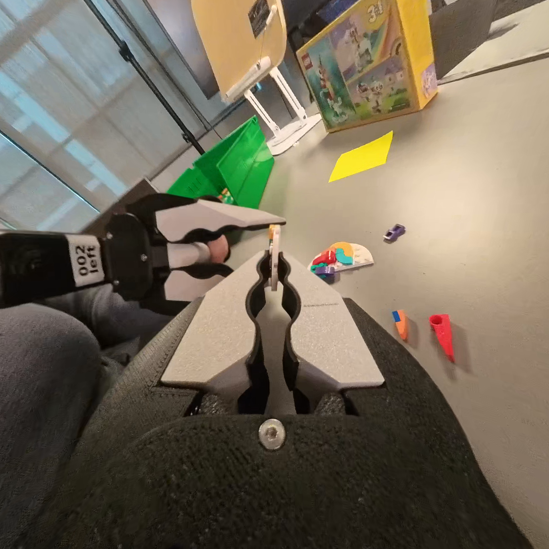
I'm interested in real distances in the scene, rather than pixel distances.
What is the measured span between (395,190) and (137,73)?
10.125 feet

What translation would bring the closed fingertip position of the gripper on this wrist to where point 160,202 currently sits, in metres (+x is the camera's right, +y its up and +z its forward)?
(-0.087, 0.041, 0.023)

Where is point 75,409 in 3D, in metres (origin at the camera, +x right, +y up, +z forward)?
(-0.177, -0.119, 0.204)

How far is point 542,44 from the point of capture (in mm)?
261

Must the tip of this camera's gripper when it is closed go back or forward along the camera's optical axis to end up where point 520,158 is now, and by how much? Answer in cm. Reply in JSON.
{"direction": "forward", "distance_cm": 2.6}

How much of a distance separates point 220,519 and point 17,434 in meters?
0.224

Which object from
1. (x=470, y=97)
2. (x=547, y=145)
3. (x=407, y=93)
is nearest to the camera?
(x=547, y=145)

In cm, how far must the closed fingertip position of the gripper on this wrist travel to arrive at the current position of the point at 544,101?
28.1

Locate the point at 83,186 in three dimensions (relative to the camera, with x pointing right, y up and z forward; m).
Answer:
(-2.091, 0.965, 2.520)

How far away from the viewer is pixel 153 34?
7.066 feet

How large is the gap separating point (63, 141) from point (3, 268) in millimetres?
3207

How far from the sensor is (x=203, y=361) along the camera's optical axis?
0.231 feet

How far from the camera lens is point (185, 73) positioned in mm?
2345

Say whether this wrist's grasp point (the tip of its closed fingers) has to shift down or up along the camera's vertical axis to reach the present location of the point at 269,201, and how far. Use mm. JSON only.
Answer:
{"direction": "up", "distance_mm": 119}

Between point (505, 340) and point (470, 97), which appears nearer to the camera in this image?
point (505, 340)

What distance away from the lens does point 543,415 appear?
9.4 cm

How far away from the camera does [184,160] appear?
2.626 meters

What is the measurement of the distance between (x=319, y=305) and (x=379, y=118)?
0.412 meters

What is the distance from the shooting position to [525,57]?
259 millimetres

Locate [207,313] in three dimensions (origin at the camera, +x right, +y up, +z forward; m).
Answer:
(-0.026, -0.015, 0.088)

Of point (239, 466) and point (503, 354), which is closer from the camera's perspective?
point (239, 466)

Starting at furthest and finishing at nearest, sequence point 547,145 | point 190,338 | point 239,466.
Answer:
point 547,145 → point 190,338 → point 239,466

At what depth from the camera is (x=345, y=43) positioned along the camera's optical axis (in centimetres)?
32.5

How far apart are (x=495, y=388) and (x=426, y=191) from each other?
172 mm

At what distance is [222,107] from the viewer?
2555mm

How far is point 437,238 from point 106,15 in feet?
10.769
